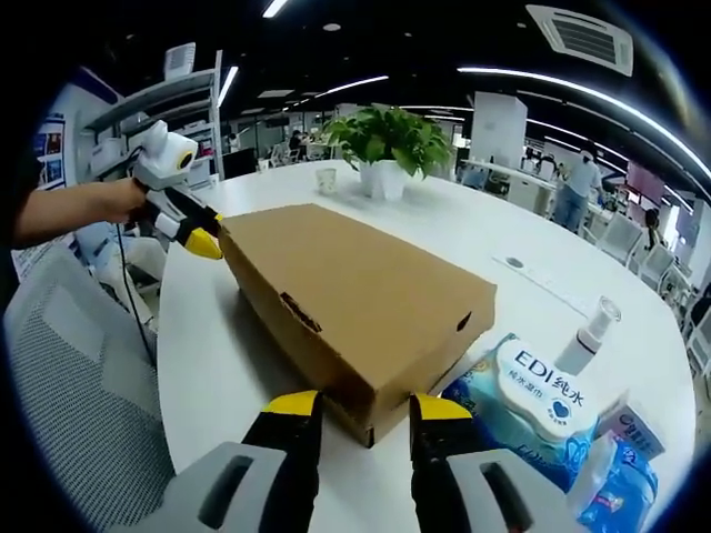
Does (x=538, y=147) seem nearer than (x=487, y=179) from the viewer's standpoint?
No

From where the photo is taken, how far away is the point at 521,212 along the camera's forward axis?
29.14 inches

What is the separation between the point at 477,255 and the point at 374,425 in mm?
399

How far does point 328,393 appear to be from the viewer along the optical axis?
0.112 meters

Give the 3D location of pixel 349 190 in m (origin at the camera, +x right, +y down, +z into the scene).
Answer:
(-0.061, -0.332, 0.775)

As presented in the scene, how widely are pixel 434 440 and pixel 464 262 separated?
37.2cm

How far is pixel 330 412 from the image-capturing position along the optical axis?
17.9cm

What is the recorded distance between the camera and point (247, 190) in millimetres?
857

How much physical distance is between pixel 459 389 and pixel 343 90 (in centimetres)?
690.7

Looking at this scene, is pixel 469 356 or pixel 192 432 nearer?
pixel 192 432

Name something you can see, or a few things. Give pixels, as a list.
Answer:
- spray bottle [586, 337]
- potted plant [386, 152]
- grey mesh chair [78, 411]

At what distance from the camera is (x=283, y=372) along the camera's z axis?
0.695 ft

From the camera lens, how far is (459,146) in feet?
15.565

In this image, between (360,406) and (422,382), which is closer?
(360,406)

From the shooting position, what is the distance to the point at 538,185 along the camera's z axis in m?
2.154

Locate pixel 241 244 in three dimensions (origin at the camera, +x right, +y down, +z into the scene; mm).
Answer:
(-112, -36, 187)

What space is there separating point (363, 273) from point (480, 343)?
0.178 m

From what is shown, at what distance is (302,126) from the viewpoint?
5115mm
